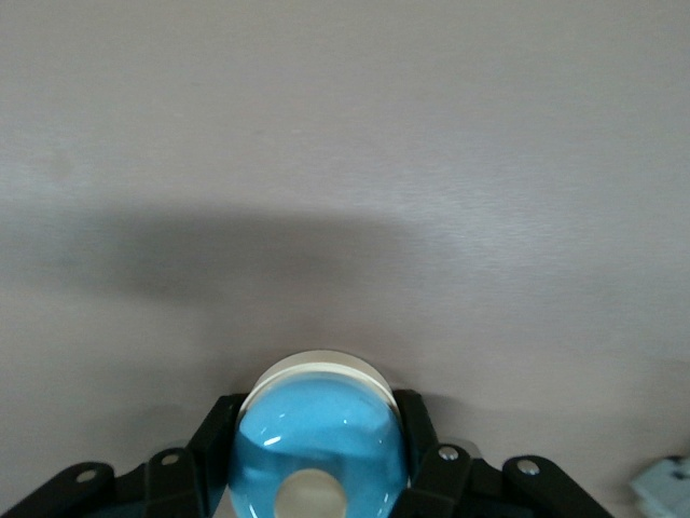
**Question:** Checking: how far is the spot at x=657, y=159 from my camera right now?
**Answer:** Roughly 0.15 metres from the viewpoint.

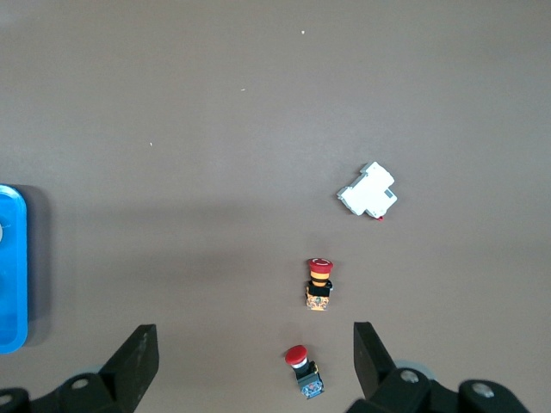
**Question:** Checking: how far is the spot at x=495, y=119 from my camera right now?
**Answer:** Roughly 0.53 metres from the viewpoint.

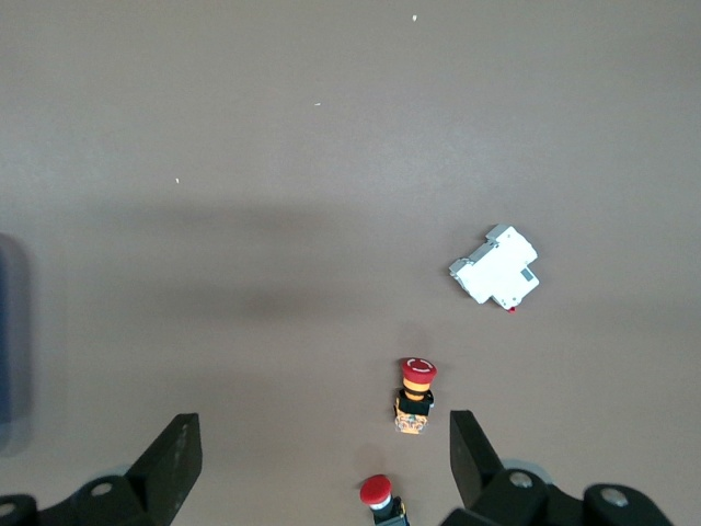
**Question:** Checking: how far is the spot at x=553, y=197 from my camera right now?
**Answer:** Roughly 0.45 metres from the viewpoint.

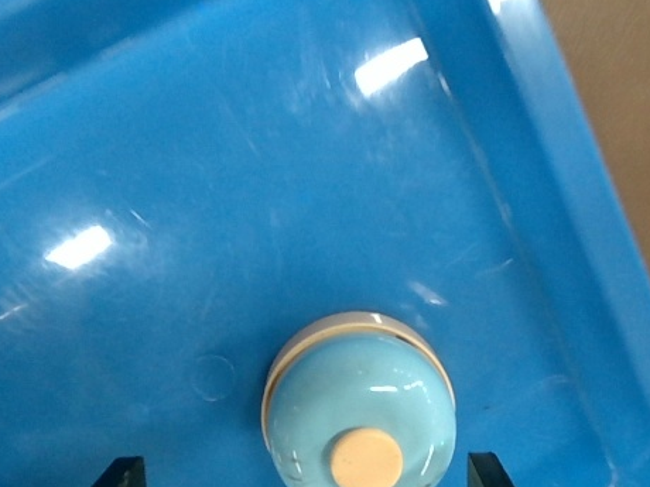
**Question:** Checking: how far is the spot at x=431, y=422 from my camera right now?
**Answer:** Roughly 0.15 metres from the viewpoint.

